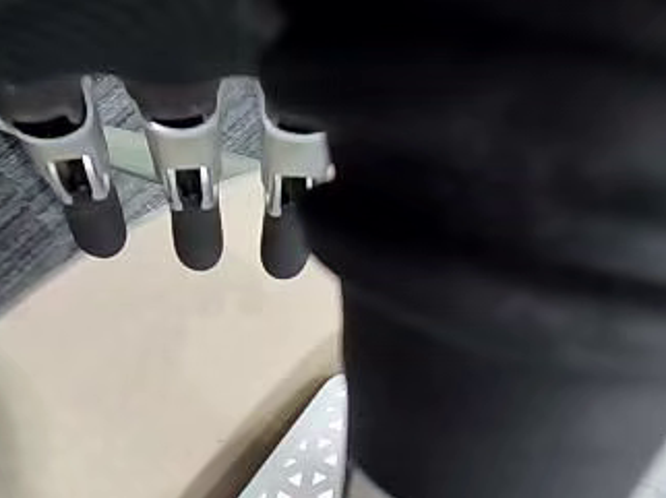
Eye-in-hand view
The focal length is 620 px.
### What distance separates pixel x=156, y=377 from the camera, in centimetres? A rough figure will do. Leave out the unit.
19

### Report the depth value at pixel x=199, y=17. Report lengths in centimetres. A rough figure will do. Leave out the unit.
7

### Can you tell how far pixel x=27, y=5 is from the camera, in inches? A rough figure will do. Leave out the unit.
3

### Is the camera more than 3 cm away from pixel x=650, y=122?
Yes

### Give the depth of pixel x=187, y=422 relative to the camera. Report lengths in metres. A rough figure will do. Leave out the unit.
0.20

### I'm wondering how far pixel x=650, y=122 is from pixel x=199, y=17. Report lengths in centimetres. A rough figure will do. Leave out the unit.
4

